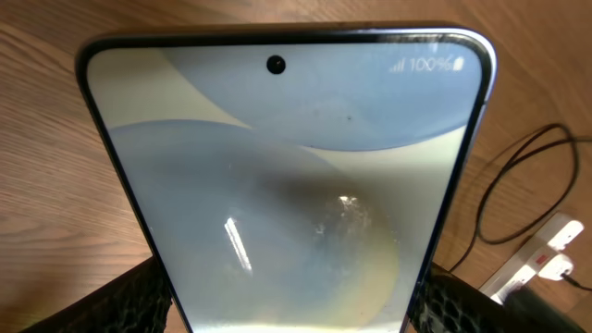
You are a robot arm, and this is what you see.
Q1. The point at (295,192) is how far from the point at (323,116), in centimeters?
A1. 1.9 cm.

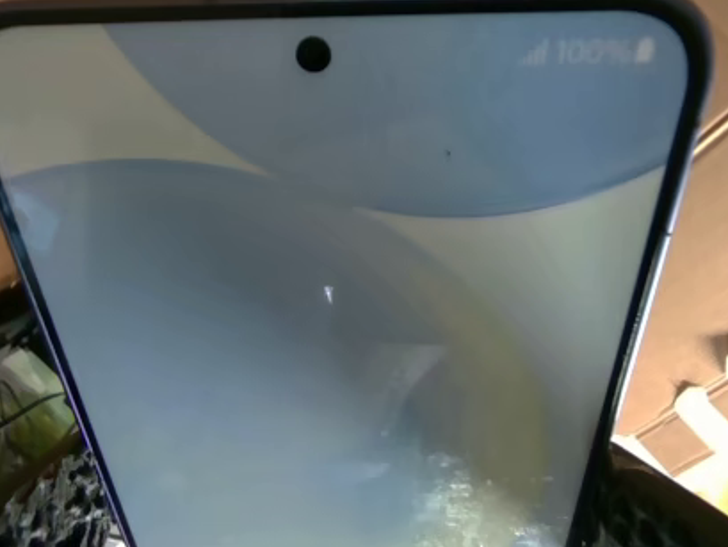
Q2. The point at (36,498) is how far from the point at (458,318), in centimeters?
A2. 5.7 cm.

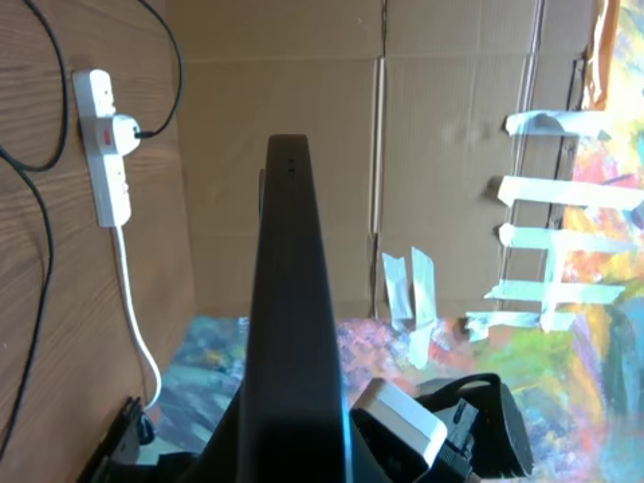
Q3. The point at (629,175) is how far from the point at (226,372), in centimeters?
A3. 106.7 cm.

